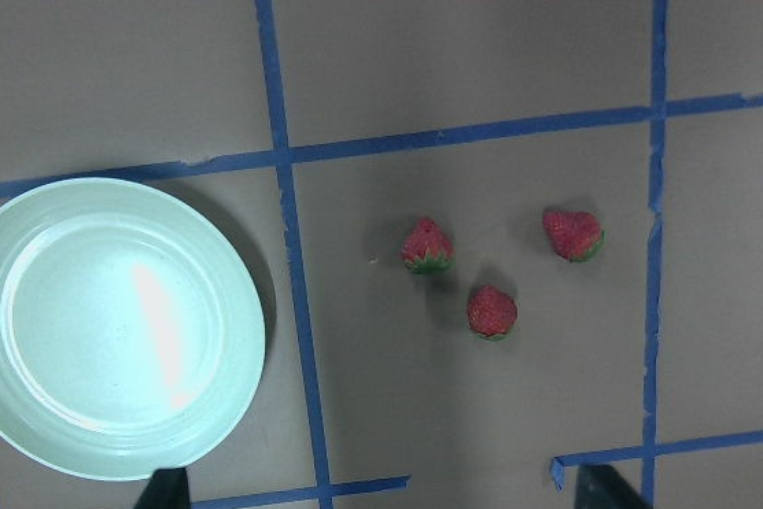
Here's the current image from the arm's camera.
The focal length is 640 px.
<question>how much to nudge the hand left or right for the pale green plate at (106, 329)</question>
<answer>167 mm left</answer>
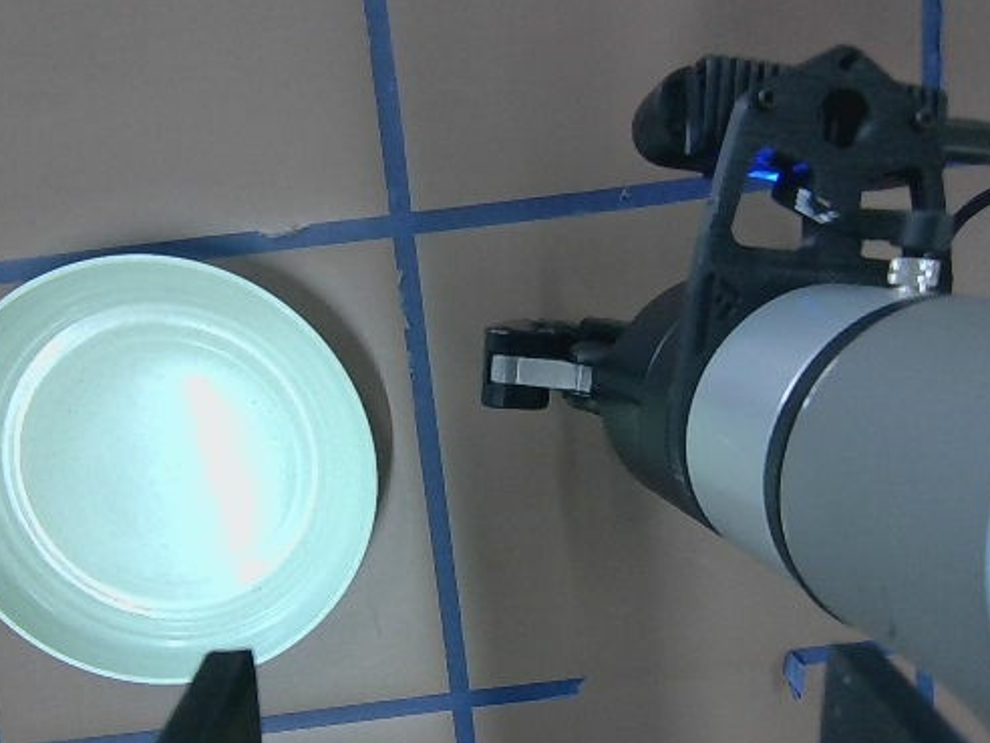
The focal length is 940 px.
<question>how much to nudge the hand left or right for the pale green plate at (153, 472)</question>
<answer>165 mm left</answer>
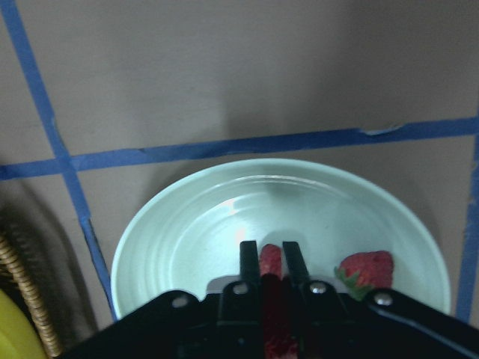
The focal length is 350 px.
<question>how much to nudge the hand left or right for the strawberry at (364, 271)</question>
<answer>53 mm right</answer>
